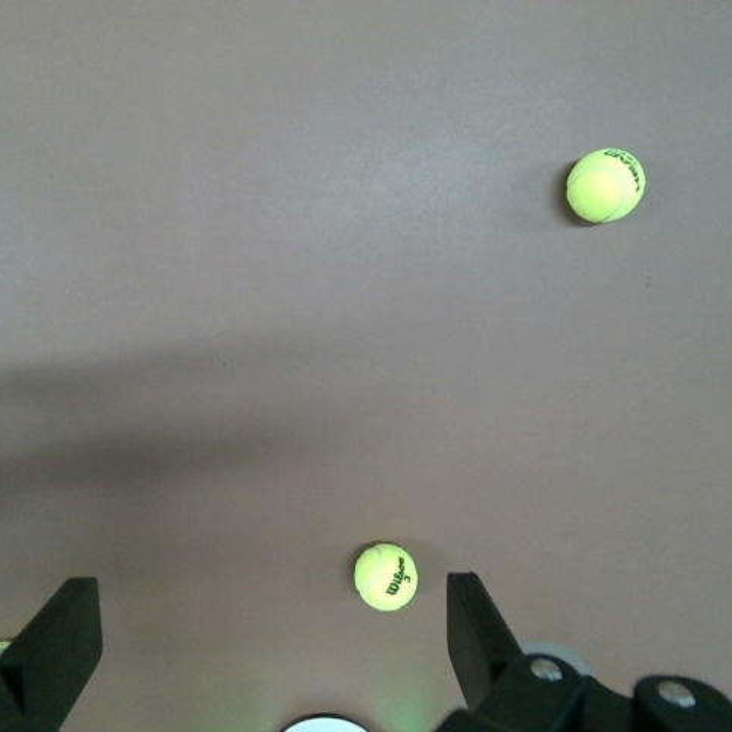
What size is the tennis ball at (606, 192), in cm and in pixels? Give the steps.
Real size ≈ 6.5 cm
Endpoints: (606, 148), (606, 221)
Size in the image = 221 - 148 = 73 px
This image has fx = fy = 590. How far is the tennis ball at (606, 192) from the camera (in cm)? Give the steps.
Distance from the camera = focal length · real size / size in the image = 590 · 6.5 / 73 = 52.5 cm
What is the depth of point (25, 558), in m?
0.684
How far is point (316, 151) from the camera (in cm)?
58.3
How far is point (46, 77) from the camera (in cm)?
57.5
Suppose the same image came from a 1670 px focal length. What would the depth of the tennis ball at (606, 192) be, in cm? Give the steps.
Distance from the camera = focal length · real size / size in the image = 1670 · 6.5 / 73 = 148.7 cm
